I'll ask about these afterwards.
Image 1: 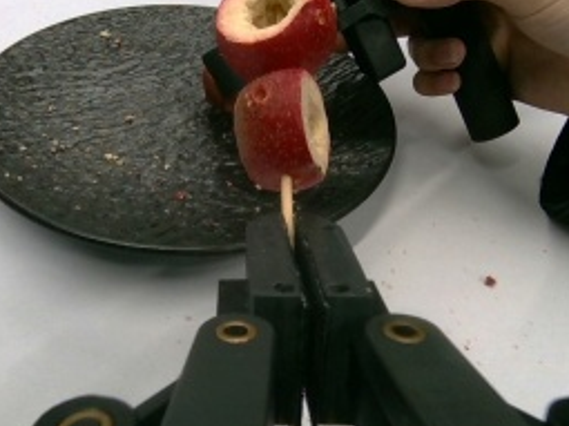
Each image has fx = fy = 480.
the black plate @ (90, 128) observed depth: 228 millimetres.
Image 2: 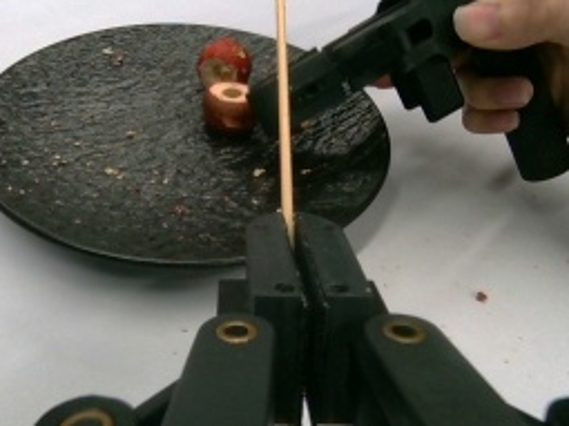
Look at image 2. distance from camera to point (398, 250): 230 millimetres.
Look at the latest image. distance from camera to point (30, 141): 221 millimetres.
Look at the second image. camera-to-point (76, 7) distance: 371 millimetres.
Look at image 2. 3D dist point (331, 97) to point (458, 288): 101 millimetres.
